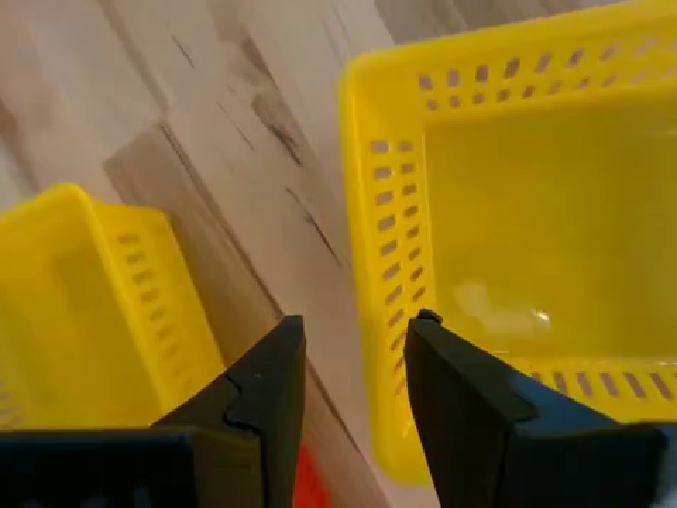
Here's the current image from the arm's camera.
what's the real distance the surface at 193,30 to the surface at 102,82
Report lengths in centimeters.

4.8 cm.

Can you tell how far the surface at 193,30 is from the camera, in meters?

0.174 m.

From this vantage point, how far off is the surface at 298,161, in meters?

0.175 m.

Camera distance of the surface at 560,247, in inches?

6.3 in.

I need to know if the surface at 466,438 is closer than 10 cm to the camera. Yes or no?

Yes.

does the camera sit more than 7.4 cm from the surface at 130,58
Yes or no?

Yes.

